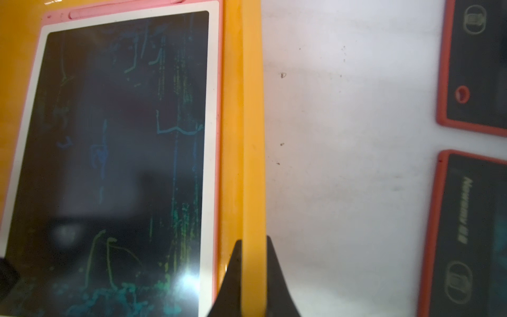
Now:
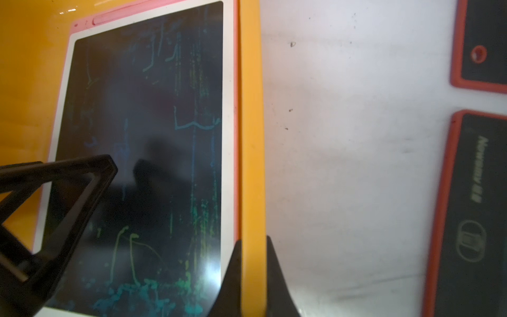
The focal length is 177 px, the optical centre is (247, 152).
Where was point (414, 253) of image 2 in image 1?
[405, 293]
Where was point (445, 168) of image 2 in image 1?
[433, 206]
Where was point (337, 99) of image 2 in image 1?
[328, 134]
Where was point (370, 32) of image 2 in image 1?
[360, 66]
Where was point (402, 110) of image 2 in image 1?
[391, 147]
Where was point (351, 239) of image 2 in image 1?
[343, 279]
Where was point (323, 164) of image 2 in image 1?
[315, 201]
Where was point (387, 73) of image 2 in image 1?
[377, 109]
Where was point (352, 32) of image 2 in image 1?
[342, 65]
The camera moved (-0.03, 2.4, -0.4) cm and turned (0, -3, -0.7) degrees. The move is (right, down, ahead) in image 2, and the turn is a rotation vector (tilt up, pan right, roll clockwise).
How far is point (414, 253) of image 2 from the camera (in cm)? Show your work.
Match in image 1: (405, 293)
Lens distortion: small, but non-square pixels can throw off triangulation
Depth ≈ 10.4 cm
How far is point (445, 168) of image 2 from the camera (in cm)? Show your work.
Match in image 1: (433, 206)
Lens distortion: small
Corrected for the turn = (433, 206) rotated by (0, 3, 0.7) degrees = (453, 212)
Shift in y = 212 - 168 = 44 px
Pixels from centre = 212 - 152 = 60 px
Depth = (focal length · move down - pixels from centre · move ahead) / shift = (177 · 2.4 - 60 · (-0.4)) / 44 = (424.8 - (-24)) / 44 = 448.8 / 44 = 10.2 cm
